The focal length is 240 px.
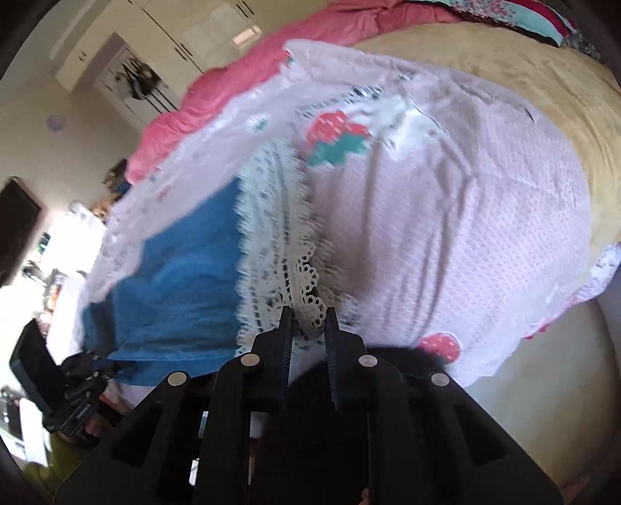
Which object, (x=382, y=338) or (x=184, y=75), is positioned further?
(x=184, y=75)

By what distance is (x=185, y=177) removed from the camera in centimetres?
46.2

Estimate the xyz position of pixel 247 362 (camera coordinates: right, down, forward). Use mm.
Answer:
(-21, 36, 74)

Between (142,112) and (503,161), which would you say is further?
(142,112)

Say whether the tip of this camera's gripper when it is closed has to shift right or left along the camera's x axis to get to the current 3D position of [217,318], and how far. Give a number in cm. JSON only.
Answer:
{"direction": "left", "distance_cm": 7.1}

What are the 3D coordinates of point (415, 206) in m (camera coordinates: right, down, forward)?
(0.070, -0.033, 0.144)

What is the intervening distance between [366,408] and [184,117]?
1007mm

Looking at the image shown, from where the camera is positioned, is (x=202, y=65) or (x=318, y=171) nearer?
(x=318, y=171)

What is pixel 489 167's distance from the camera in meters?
0.122

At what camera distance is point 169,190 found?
1.581 feet

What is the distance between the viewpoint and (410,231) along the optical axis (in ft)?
0.461

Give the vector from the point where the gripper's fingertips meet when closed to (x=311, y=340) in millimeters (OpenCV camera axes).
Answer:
(0, 14, 8)

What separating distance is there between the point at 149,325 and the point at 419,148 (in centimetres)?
31.7

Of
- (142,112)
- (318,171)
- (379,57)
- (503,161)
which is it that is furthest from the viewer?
(142,112)

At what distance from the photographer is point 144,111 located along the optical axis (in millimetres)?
2328

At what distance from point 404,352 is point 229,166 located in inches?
14.15

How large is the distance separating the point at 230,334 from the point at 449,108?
274mm

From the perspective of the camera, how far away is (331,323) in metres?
0.101

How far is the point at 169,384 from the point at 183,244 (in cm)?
22.2

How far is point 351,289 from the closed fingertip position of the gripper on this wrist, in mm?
36

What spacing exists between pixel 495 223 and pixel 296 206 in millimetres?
138

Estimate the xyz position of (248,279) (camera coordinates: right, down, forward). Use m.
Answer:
(-0.043, 0.017, 0.164)

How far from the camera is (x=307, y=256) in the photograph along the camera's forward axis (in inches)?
5.50

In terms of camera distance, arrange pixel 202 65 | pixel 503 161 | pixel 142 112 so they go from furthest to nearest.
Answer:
pixel 142 112 > pixel 202 65 > pixel 503 161

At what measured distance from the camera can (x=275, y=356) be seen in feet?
0.267

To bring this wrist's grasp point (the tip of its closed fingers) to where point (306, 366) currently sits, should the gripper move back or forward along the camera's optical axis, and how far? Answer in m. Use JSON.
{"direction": "forward", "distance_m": 0.029}

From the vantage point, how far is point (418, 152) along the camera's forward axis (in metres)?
0.164
